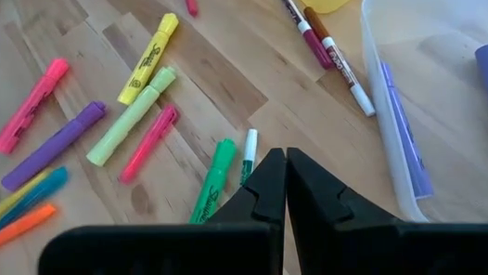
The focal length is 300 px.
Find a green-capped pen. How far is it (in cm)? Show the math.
Position in the image: (134, 112)
Opposite edges: (92, 162), (173, 68)
Size in pixels = √((173 - 92)² + (162 - 68)²) = 124 px
Physical size ≈ 12.0 cm
Distance from the camera = focal length × physical size / size in pixels = 300 × 12.0 / 124 = 29.0 cm
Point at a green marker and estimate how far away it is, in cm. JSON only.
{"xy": [214, 181], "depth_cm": 25.6}
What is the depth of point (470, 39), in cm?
27.9
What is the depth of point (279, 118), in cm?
28.3
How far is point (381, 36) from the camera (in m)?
0.298
